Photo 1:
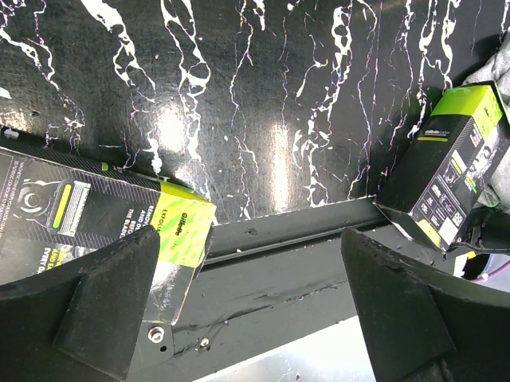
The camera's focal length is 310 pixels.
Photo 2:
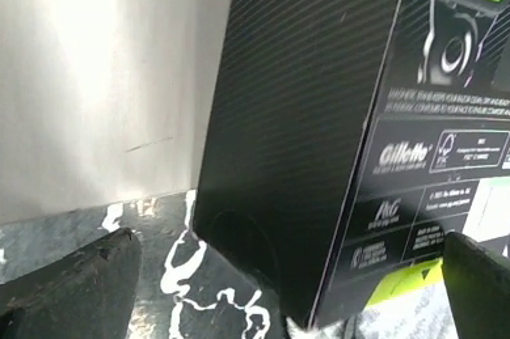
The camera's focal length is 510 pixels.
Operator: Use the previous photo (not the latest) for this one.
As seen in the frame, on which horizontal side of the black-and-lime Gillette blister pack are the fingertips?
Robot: left
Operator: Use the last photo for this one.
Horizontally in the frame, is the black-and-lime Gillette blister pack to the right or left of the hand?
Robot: right
